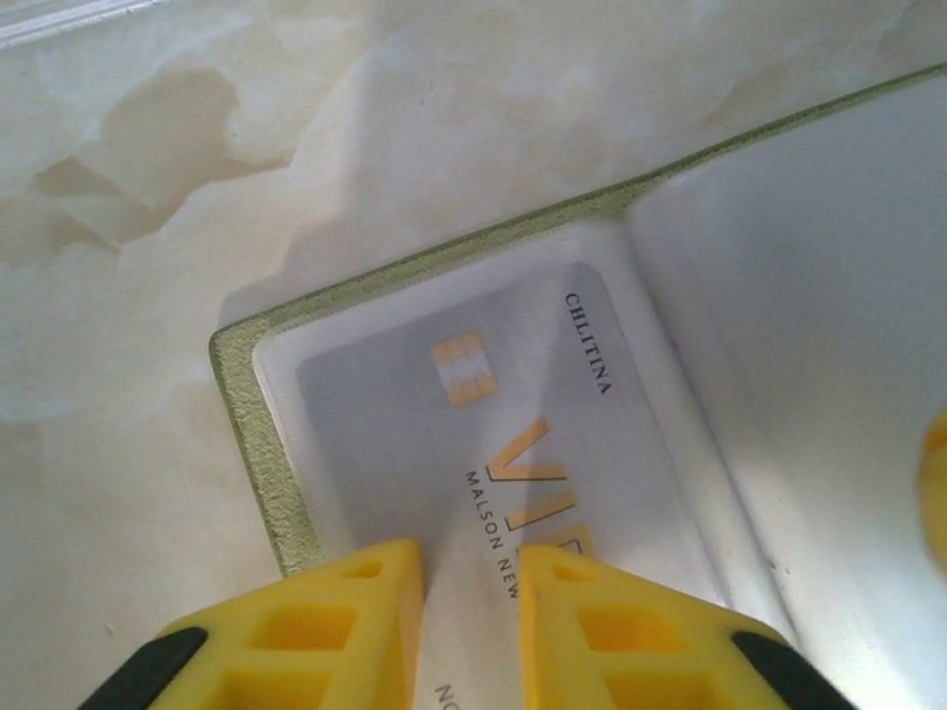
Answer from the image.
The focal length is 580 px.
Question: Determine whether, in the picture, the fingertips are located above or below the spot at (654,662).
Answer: Above.

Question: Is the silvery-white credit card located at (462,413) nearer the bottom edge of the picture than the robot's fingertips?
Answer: No.

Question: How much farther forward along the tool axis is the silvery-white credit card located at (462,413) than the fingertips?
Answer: 15 mm.

